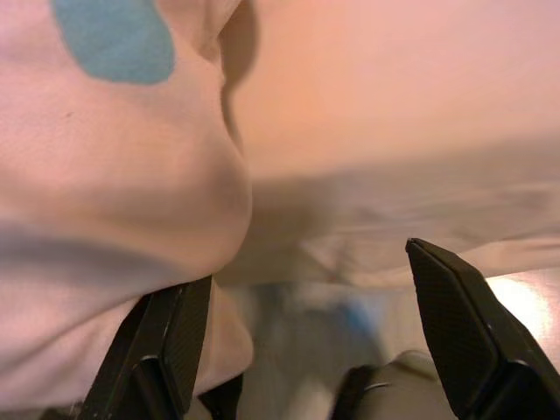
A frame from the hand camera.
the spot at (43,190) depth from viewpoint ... 2.6 in
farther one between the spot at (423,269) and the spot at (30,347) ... the spot at (423,269)
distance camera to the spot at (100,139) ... 2.7 in
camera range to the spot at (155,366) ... 2.7 in
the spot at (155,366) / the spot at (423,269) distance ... 2.9 in
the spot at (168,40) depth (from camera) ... 3.0 in
